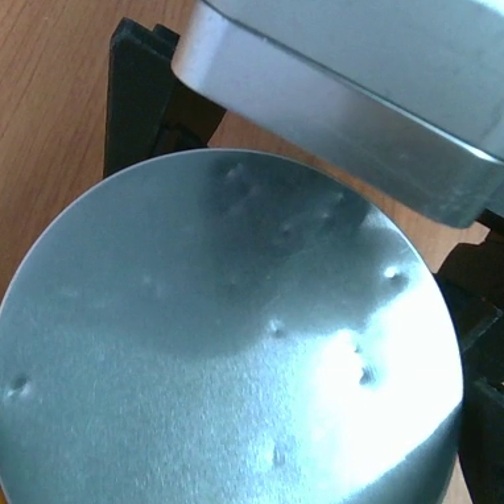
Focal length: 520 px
Measure how far the round silver lid sits above or below the gripper's centerline in the wrist view. Tell me briefly.
Around 0.012m up, I think.
So how far away from us is the round silver lid in this picture? Tell me briefly.
Looks like 0.091m.
